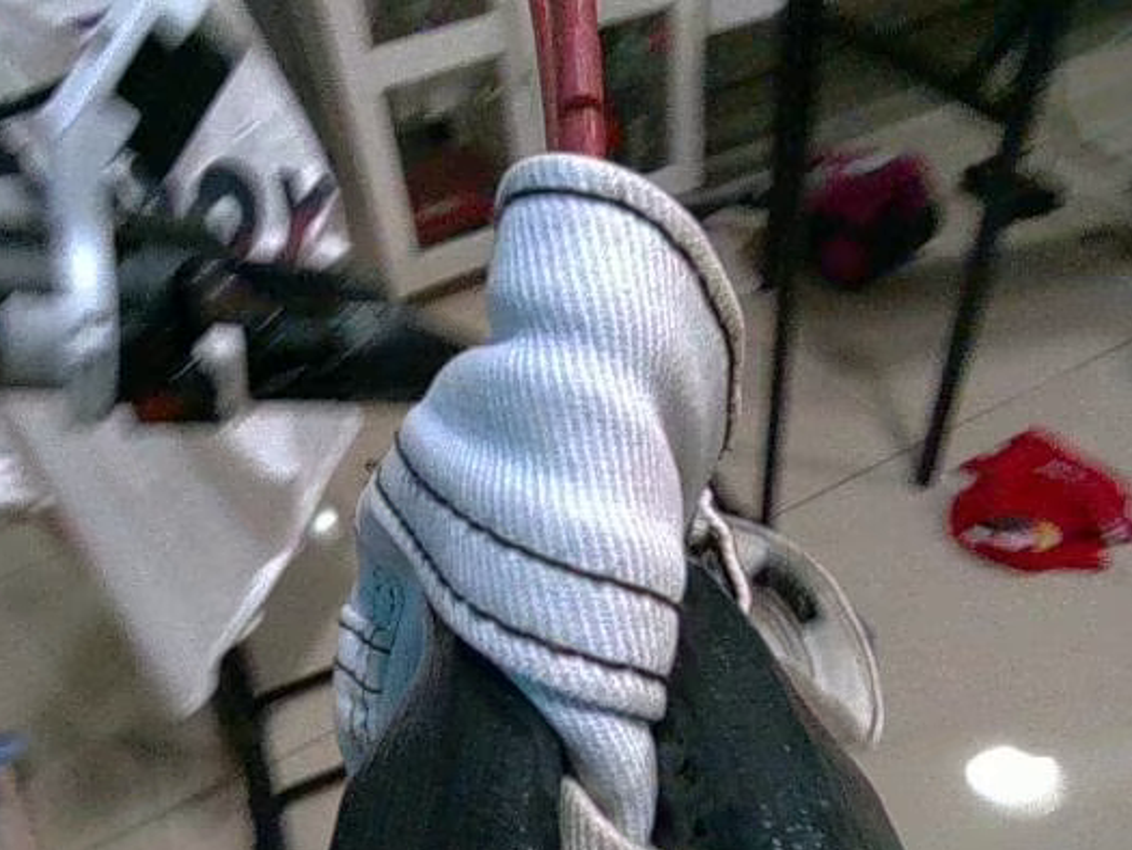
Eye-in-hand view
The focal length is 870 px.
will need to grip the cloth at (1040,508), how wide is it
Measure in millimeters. 195
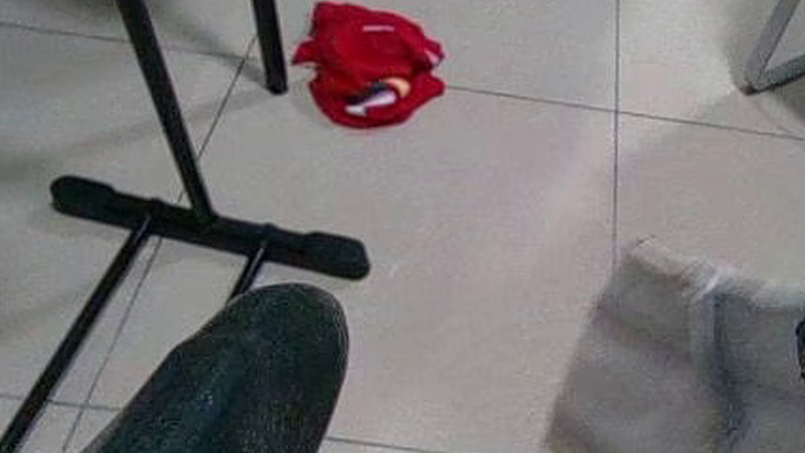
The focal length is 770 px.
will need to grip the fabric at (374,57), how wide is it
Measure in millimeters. 218
